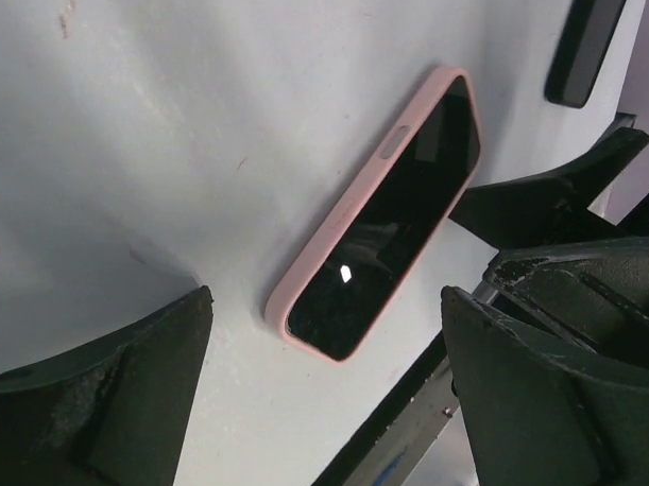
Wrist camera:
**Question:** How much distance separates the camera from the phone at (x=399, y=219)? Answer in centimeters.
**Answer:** 21

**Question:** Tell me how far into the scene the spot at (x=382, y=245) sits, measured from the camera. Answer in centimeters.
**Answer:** 20

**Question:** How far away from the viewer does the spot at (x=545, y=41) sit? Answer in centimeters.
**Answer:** 28

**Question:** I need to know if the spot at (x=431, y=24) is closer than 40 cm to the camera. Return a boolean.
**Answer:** true

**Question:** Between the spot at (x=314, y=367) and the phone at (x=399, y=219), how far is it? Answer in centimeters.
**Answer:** 9

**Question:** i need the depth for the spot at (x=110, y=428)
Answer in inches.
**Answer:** 3

